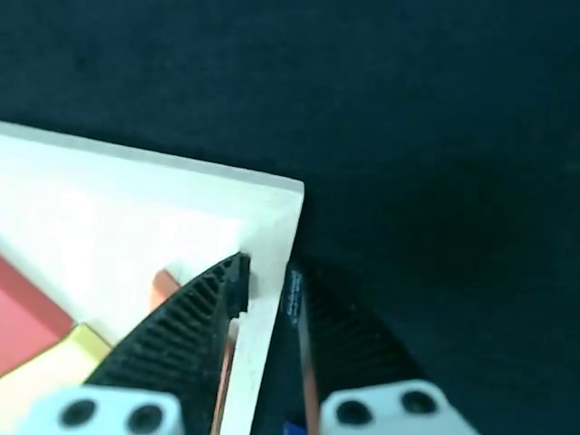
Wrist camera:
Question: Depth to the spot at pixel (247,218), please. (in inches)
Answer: Roughly 4.7 inches from the viewpoint.

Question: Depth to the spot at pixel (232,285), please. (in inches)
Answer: Roughly 4.5 inches from the viewpoint.

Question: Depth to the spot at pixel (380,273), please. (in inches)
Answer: Roughly 5.1 inches from the viewpoint.

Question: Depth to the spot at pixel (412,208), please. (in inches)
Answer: Roughly 4.7 inches from the viewpoint.

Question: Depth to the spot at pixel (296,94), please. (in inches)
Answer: Roughly 4.2 inches from the viewpoint.

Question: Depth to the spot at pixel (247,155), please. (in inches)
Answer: Roughly 4.6 inches from the viewpoint.

